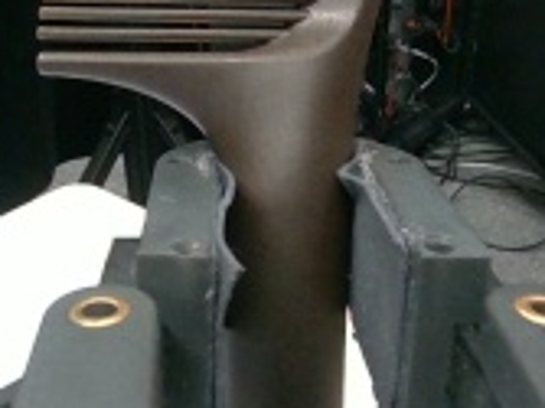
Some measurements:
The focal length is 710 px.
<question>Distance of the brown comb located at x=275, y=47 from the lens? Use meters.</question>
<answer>Looks like 0.092 m.</answer>
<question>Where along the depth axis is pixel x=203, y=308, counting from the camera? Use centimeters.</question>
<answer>The camera is 7.3 cm from pixel x=203, y=308.</answer>
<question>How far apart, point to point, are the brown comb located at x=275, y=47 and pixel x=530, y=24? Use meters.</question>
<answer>I'd say 1.677 m.</answer>
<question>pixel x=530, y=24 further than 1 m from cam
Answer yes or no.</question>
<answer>yes</answer>
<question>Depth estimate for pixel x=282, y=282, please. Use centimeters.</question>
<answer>The camera is 9.5 cm from pixel x=282, y=282.</answer>
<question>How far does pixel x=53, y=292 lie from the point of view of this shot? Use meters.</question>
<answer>0.443 m or so.</answer>
